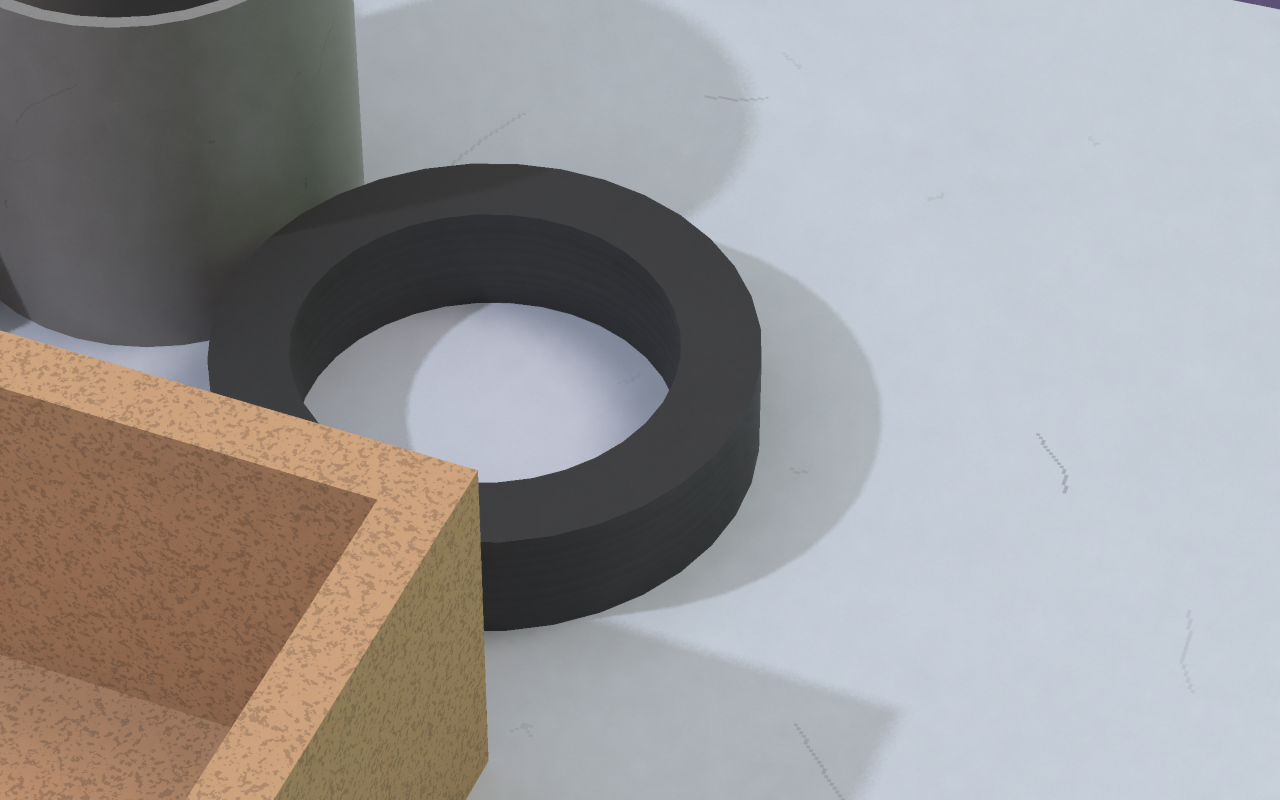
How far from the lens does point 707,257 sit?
841 millimetres

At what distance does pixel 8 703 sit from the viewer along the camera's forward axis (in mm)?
784

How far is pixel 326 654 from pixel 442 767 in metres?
0.064

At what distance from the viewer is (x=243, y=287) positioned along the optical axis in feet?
2.739

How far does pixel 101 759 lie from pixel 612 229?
0.506 ft

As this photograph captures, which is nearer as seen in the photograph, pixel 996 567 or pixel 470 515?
pixel 470 515

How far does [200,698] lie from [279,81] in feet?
0.414

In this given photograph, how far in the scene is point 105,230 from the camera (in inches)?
32.93

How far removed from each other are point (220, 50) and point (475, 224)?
0.231 ft

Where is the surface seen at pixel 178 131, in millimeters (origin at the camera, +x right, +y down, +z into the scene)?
(-89, -52, 820)

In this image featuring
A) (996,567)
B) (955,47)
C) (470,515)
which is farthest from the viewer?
(955,47)

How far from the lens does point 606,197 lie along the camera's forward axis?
854 millimetres

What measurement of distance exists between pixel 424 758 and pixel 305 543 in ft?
0.141

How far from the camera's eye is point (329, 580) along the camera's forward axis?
0.707 metres

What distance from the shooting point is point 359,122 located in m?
0.869

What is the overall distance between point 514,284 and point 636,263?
3.4 centimetres

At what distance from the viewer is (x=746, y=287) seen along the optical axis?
2.740ft

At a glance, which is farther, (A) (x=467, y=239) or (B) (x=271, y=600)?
(A) (x=467, y=239)

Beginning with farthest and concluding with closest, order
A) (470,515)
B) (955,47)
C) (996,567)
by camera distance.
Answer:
(955,47), (996,567), (470,515)

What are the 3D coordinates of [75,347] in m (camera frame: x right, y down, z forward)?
(-0.114, -0.011, 0.858)

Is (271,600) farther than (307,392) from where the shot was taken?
No

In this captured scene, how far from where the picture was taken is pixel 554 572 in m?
0.793

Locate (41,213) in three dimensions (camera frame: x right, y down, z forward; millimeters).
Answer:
(-118, -37, 839)
